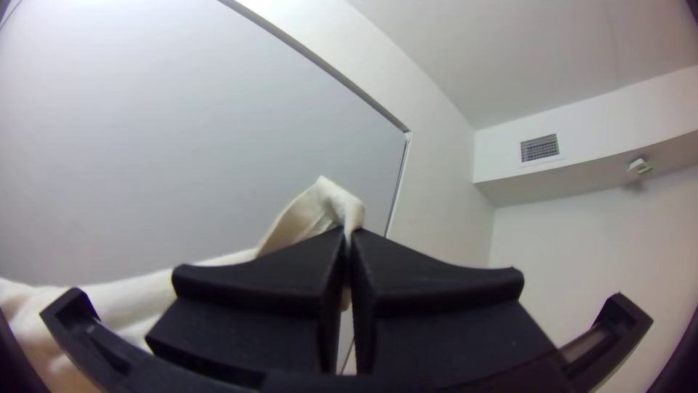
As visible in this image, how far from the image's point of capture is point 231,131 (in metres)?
0.59

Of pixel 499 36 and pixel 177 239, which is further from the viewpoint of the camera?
pixel 499 36

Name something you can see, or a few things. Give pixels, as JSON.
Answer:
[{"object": "shirt", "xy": [339, 201]}]

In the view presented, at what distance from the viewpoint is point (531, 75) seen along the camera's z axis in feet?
3.17

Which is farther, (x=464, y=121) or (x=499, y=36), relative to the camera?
(x=464, y=121)

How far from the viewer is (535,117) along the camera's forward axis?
114.9 cm

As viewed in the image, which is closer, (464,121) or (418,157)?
(418,157)

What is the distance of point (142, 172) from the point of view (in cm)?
43.7

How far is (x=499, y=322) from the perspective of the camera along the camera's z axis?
3.3 centimetres

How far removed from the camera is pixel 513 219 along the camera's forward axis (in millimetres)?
1331

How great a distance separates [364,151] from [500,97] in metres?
0.92

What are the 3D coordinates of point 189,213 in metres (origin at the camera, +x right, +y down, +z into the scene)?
(-0.379, 0.111, 0.497)

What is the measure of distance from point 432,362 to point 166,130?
66.1 centimetres

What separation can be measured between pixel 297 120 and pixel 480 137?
1.21 m

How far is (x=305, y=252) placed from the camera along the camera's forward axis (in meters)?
0.07

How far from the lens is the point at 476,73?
111.4cm

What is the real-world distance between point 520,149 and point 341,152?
105.6cm

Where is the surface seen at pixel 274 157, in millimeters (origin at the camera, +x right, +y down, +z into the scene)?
(-204, -25, 658)
